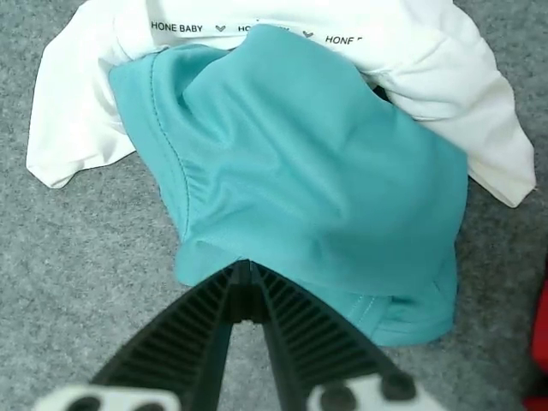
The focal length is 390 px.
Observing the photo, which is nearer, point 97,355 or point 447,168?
point 447,168

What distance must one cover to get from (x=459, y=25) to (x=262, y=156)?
0.130 metres

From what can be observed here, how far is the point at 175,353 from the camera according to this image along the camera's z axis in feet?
0.284

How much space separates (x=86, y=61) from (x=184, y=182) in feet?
0.257

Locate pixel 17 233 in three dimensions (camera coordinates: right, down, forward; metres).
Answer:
(-0.163, 0.017, 0.248)

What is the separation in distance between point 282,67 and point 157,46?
0.071m

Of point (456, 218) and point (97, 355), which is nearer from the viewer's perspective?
point (456, 218)

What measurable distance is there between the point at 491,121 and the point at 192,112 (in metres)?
0.157

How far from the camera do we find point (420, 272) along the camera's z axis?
0.200m

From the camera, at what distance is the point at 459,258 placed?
0.749ft

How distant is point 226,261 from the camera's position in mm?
203

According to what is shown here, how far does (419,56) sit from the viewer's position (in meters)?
0.183

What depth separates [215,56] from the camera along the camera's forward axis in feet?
0.656

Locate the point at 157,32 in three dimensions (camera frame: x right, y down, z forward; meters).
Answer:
(-0.059, -0.089, 0.199)

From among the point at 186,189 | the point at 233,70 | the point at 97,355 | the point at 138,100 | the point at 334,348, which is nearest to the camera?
the point at 334,348

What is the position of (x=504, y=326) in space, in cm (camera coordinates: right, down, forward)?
(13.5, 6.9, 22.5)

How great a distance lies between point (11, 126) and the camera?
25.2 cm

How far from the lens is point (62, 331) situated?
0.243m

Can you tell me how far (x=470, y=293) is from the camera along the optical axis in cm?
22.7

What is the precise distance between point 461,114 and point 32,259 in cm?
26.7

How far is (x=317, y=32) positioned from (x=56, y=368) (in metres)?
0.249

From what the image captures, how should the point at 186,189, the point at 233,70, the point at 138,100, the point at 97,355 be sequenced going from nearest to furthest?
the point at 233,70, the point at 138,100, the point at 186,189, the point at 97,355

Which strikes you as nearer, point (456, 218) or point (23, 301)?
point (456, 218)
